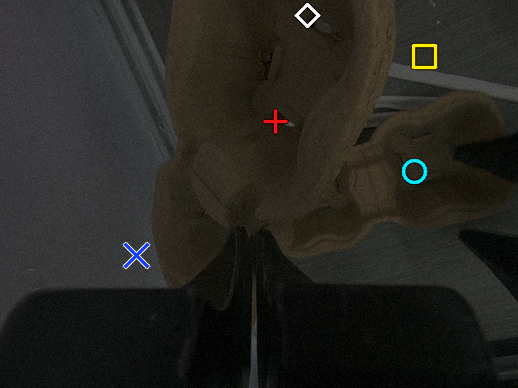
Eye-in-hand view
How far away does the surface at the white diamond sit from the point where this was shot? around 12.8 cm
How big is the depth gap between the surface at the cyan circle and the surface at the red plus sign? around 14.4 cm
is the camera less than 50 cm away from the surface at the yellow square yes
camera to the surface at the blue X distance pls around 30.0 cm
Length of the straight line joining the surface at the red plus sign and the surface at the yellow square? around 19.9 cm
